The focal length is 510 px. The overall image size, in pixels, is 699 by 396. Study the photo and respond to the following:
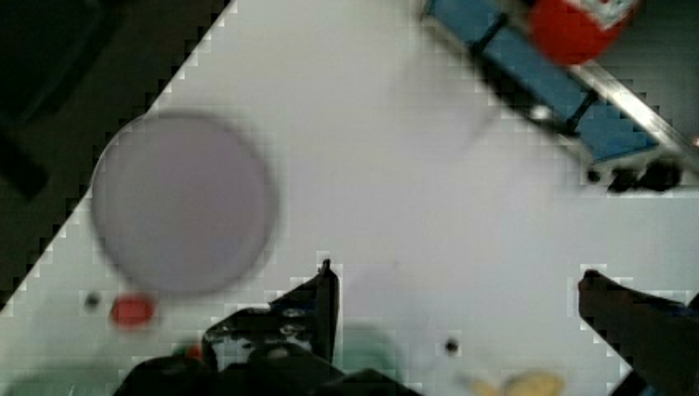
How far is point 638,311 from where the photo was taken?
137 millimetres

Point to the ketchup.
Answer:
[577,28]

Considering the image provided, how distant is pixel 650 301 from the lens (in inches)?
5.31

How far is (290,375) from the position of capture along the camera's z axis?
0.094 metres

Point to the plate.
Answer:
(182, 203)

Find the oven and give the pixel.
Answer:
(577, 106)

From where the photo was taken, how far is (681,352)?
0.391 feet
